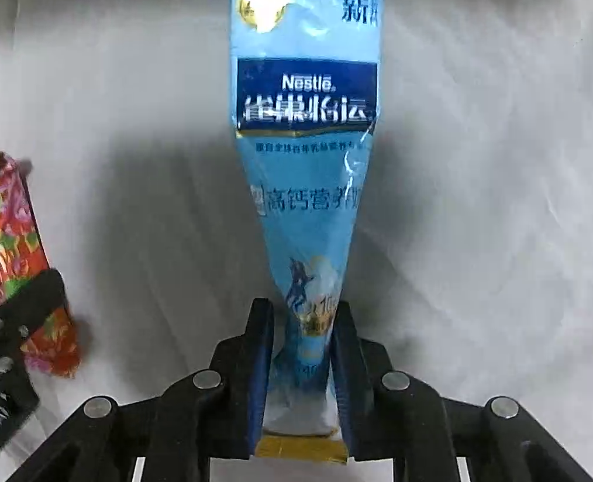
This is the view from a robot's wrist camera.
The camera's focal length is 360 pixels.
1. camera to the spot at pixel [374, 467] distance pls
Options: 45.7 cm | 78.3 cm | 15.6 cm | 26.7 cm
15.6 cm
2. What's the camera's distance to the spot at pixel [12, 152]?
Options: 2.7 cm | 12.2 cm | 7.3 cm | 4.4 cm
12.2 cm
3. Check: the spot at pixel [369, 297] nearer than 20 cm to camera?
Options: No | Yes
Yes
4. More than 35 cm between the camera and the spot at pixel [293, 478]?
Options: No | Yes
No
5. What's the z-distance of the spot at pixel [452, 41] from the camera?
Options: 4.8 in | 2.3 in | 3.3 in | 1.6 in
3.3 in
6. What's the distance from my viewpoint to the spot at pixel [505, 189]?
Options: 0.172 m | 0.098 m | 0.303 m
0.098 m
